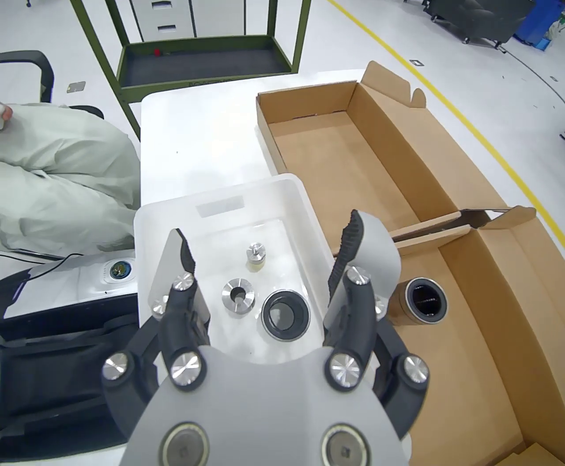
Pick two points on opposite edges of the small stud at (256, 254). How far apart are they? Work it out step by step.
Actual size: about 2.8 cm
Edges: (255, 243), (257, 264)
Size in pixels = sqrt((257 - 255)^2 + (264 - 243)^2) = 21 px
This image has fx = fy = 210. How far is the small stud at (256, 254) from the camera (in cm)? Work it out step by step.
Distance = focal length * actual size / size in pixels = 210 * 2.8 / 21 = 28.0 cm
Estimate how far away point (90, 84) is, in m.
1.398
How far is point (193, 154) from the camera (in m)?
0.400
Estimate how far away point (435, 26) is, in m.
2.437
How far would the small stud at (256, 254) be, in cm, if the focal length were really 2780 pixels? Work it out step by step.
Distance = focal length * actual size / size in pixels = 2780 * 2.8 / 21 = 370.7 cm
